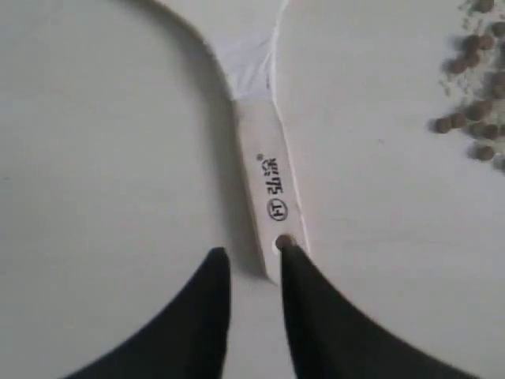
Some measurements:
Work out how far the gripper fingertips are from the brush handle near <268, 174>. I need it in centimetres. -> 7.9
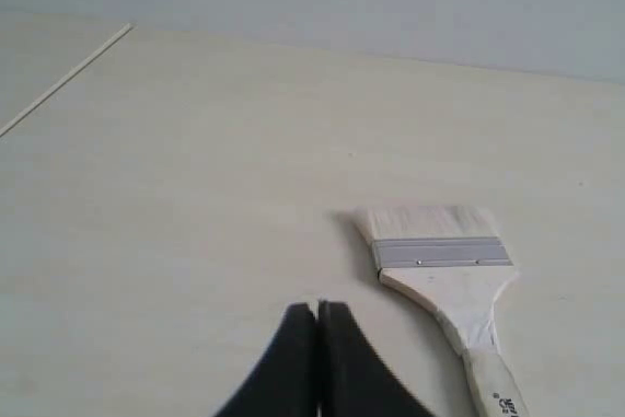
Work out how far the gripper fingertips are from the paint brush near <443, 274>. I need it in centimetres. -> 27.1
